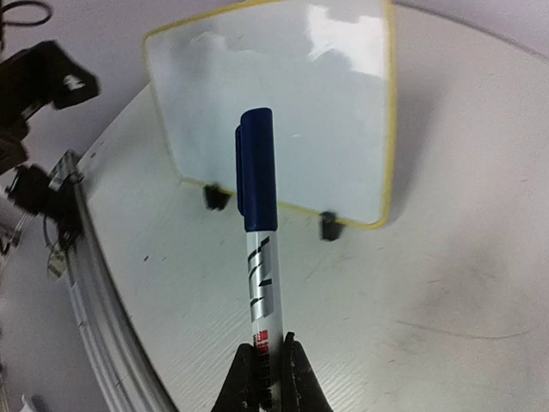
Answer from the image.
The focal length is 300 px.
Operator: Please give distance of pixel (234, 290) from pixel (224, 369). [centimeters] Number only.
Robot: 9.4
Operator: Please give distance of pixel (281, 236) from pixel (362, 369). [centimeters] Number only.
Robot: 17.1
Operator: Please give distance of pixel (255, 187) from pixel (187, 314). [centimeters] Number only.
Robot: 30.3
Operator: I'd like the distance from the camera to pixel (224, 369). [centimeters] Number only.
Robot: 29.6
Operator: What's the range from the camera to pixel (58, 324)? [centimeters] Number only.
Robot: 42.4
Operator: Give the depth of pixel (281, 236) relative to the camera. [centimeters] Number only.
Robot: 34.0
